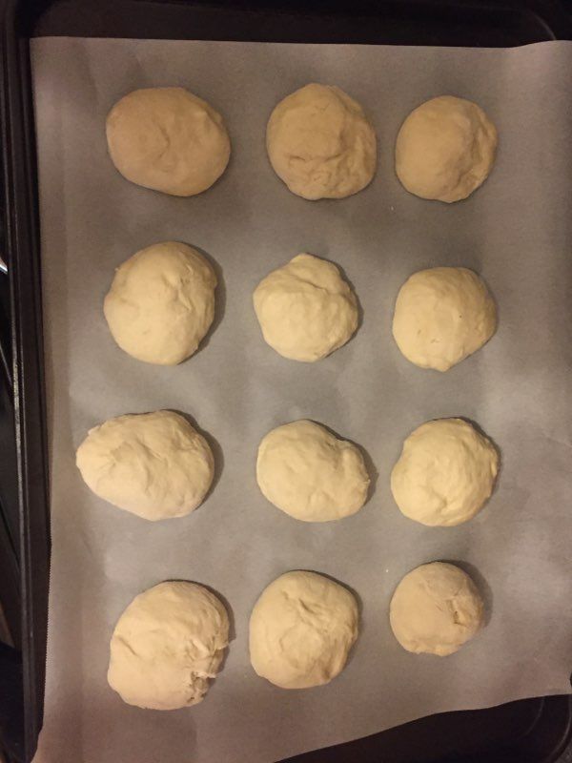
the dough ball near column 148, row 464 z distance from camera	19.0 inches
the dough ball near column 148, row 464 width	2.6 inches
